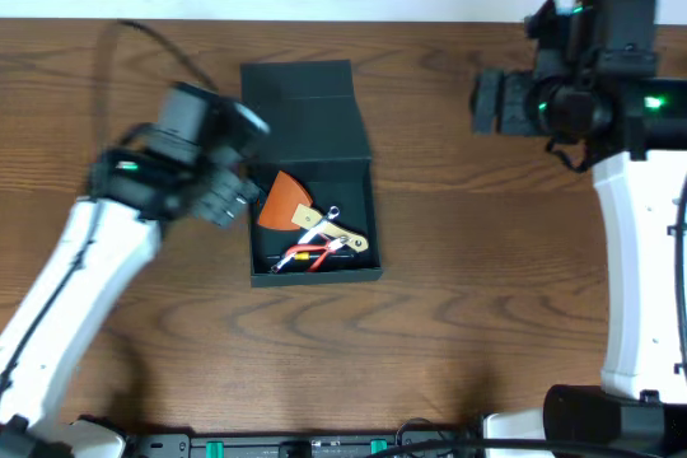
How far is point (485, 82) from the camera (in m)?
0.61
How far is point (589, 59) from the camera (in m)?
0.49
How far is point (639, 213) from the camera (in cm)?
42.0
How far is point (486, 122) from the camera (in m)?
0.63
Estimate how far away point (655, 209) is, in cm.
41.7
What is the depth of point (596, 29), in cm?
48.7
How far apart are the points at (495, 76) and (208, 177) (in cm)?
32.2
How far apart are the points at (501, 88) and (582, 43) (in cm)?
11.1
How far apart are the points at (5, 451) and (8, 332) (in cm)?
8.3
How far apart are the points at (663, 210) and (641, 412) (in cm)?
14.3
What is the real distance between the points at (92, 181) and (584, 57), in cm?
43.2
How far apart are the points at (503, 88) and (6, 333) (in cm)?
51.5
